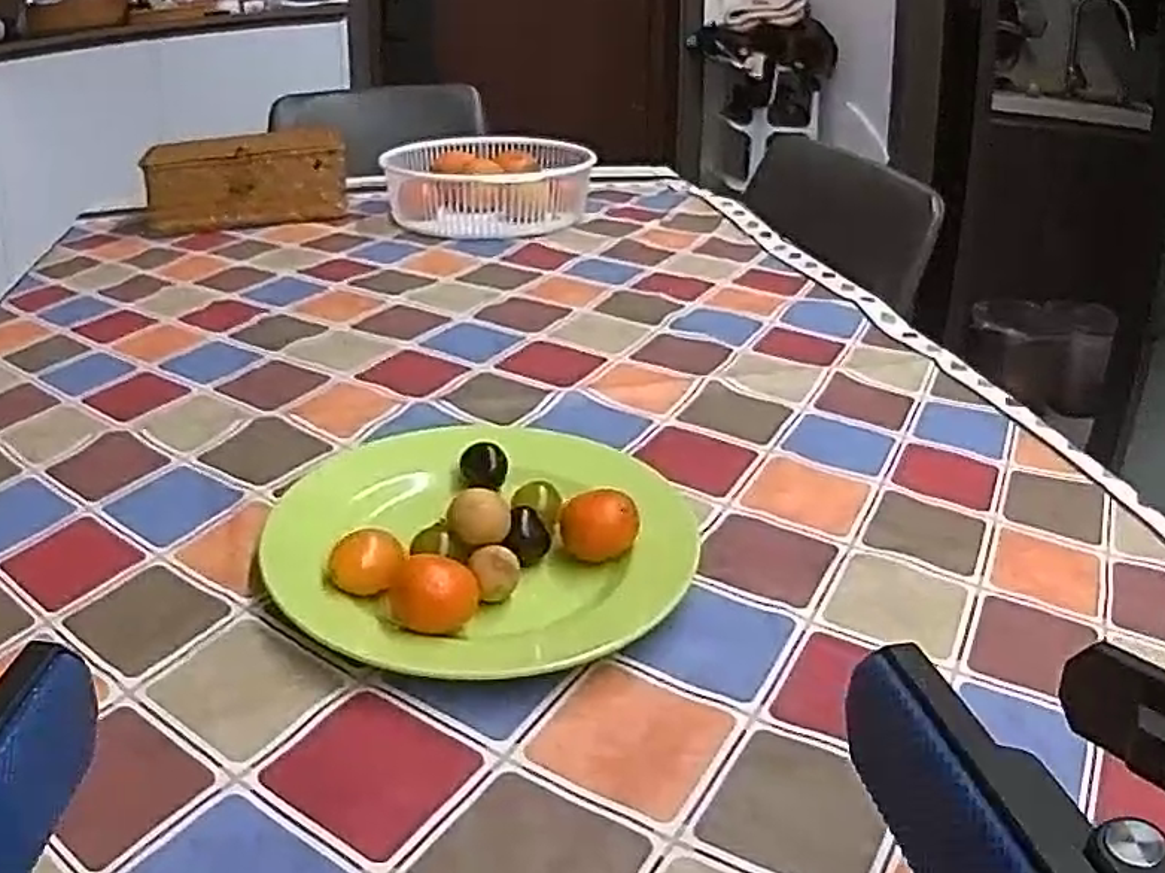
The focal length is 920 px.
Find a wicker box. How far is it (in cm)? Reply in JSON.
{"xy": [277, 173], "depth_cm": 108.7}
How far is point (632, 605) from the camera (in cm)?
40.6
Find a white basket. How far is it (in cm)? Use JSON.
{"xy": [426, 200], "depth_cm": 101.3}
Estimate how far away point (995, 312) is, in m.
2.102
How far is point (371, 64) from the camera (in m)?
2.323
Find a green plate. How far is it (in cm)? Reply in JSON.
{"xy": [568, 611], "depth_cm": 42.1}
